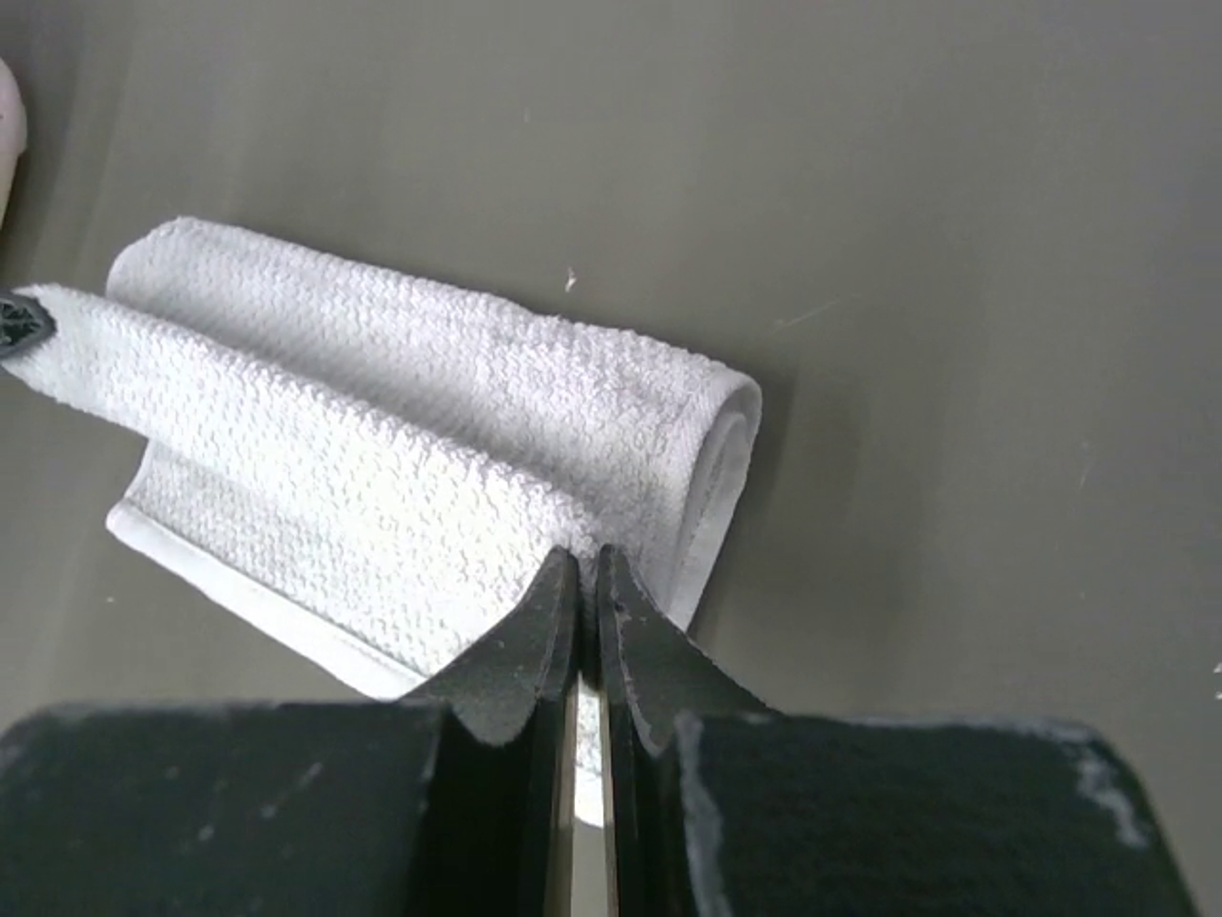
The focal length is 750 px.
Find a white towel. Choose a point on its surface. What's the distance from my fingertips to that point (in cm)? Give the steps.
Where the fingertips would meet: at (592, 566), depth ~ 14.9 cm
White towel: at (379, 440), depth ~ 16.7 cm
Ahead = object depth - fingertip depth = 16.7 - 14.9 = 1.8 cm
Right of the fingertips ~ -4.8 cm
Down from the fingertips ~ -2.6 cm
Total distance = sqrt(ahead**2 + right**2 + down**2) = sqrt(1.8**2 + (-4.8)**2 + (-2.6)**2) = 5.7 cm
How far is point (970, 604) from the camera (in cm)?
16.4
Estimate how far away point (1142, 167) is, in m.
0.159
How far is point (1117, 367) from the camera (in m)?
0.157
